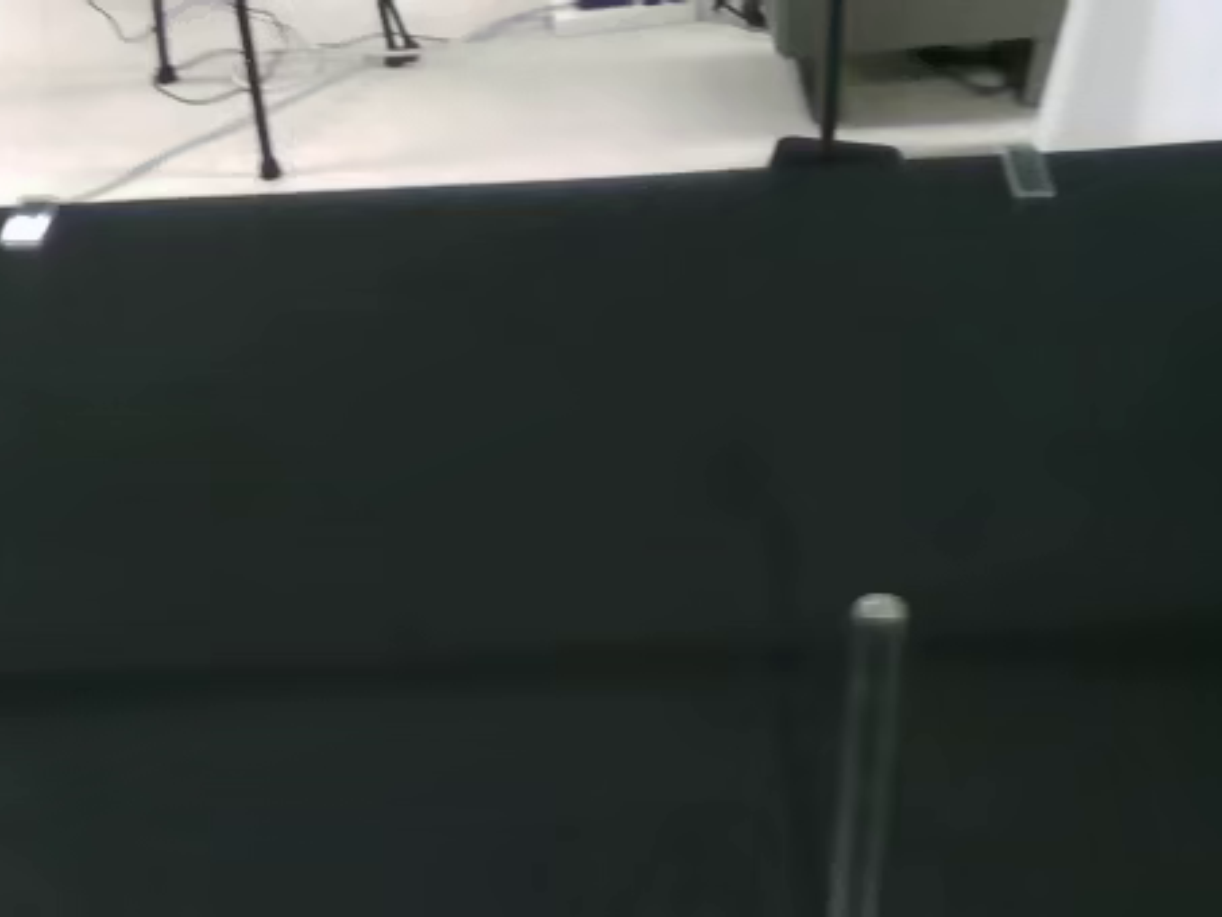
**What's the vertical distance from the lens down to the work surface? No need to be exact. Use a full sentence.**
The lens's height over the work surface is 44 centimetres.

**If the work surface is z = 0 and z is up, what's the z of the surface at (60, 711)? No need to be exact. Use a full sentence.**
Measured up from the work surface, the surface at (60, 711) is at 0 centimetres.

